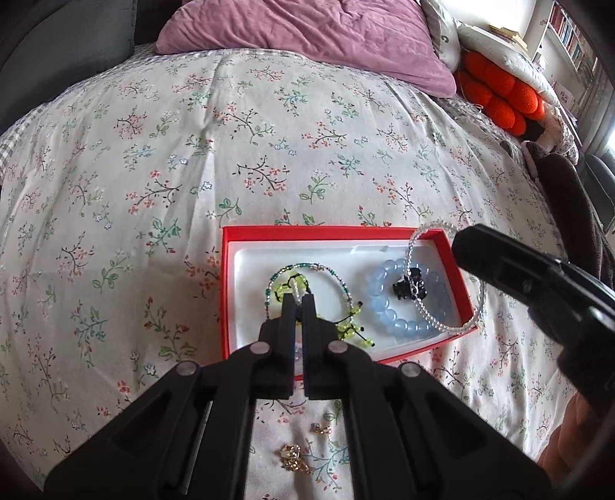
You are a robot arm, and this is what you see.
The photo places the surface at <306, 194> at a depth of 23.2cm.
In camera coordinates, the surface at <301, 86> has a depth of 29.4cm.
Of the two, the surface at <312, 119> and the surface at <179, 353>, the farther is the surface at <312, 119>.
The photo places the surface at <350, 149> at a depth of 27.8cm.
The surface at <306, 194> and the surface at <179, 353> sit about 18.2cm from each other.
Given the surface at <456, 259> and the surface at <97, 187>, the farther one from the lens is the surface at <97, 187>.
